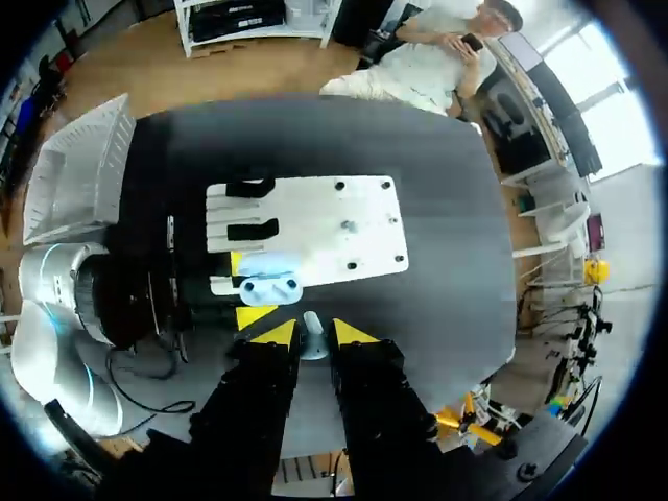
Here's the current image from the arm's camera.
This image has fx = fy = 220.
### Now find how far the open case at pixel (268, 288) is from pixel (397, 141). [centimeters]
36.5 cm

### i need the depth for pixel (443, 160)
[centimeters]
39.9 cm

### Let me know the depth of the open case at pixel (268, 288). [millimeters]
166 mm

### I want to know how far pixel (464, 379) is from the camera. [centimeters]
34.5 cm

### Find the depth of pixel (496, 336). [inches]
14.9 in

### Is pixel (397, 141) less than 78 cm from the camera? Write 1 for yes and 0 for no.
1

